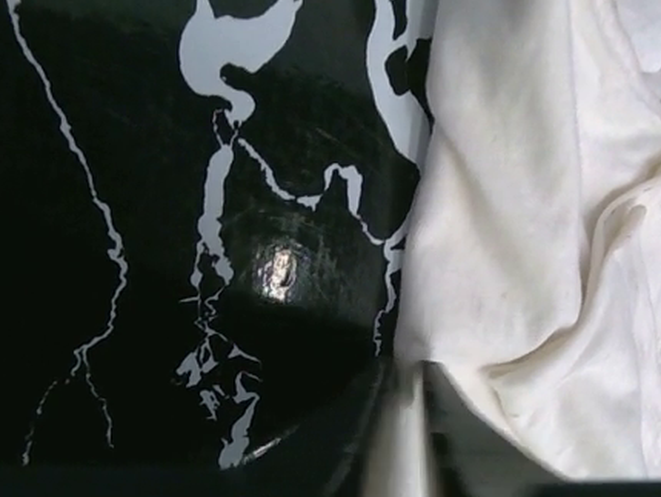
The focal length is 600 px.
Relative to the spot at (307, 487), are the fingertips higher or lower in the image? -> Higher
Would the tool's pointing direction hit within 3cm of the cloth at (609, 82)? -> No
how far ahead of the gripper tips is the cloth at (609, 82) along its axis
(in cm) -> 7.2cm
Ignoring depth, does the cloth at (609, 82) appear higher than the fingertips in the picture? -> Yes
